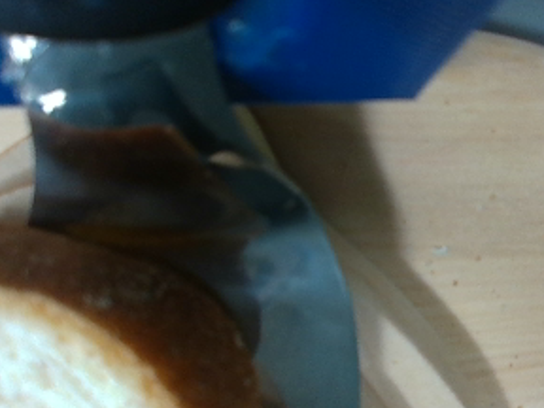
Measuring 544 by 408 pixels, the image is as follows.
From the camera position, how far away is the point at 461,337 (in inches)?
3.95

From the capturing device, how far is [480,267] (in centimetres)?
9.4

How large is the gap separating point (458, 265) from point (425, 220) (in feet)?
0.033

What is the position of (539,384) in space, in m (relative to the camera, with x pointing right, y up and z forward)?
(0.048, -0.032, 0.103)

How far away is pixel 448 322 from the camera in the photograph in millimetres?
99

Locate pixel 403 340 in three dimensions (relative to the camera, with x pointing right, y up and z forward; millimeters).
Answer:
(20, -21, 90)

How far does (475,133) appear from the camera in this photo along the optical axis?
0.278 ft

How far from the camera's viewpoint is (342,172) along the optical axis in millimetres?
90

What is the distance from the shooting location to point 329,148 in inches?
3.47

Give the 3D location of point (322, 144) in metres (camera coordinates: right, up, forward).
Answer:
(0.008, 0.009, 0.088)

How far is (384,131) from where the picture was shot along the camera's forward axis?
86 mm

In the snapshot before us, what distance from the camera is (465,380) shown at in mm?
102

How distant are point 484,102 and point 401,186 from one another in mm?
17

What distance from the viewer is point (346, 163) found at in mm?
89

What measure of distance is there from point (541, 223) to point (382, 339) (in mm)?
31
